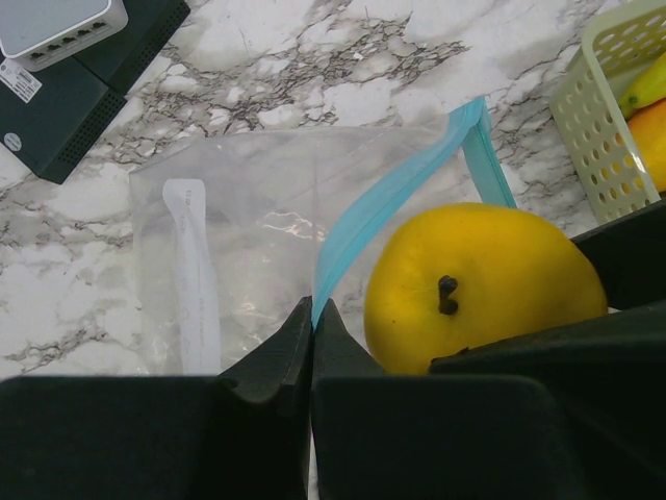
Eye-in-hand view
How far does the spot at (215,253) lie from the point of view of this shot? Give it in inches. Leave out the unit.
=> 13.8
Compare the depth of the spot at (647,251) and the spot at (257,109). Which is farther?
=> spot at (257,109)
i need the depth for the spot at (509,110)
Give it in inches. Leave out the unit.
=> 12.9
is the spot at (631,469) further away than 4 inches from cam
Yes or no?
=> No.
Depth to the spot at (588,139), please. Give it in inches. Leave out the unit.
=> 11.1
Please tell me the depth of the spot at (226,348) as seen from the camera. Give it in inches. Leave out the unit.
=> 13.5
